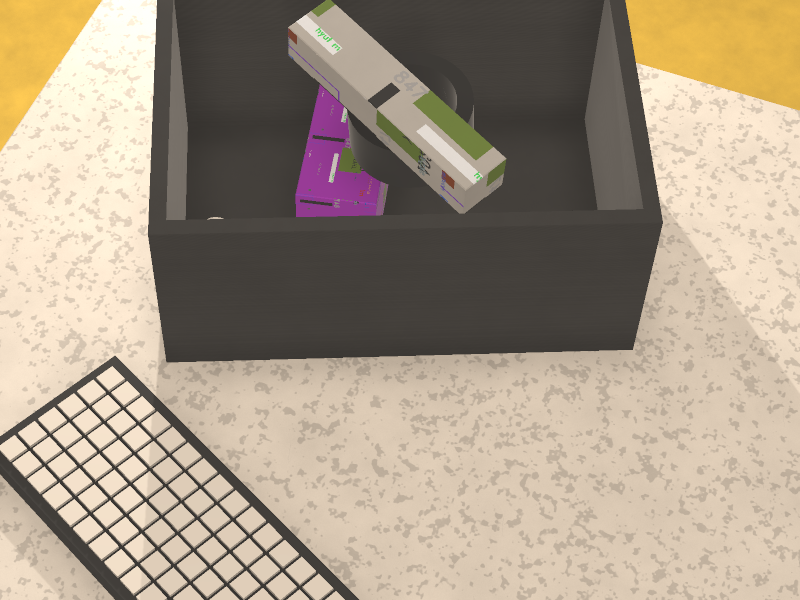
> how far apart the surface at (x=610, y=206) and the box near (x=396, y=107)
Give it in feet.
Approx. 0.7 feet
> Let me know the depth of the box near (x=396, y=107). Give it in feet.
Approx. 4.6 feet
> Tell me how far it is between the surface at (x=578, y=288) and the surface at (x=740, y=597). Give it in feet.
Approx. 0.9 feet
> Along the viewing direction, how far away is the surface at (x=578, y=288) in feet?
Approx. 4.6 feet
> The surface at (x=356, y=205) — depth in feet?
Approx. 4.8 feet
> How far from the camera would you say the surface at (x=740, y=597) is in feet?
Approx. 4.4 feet
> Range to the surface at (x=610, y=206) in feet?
Approx. 4.9 feet
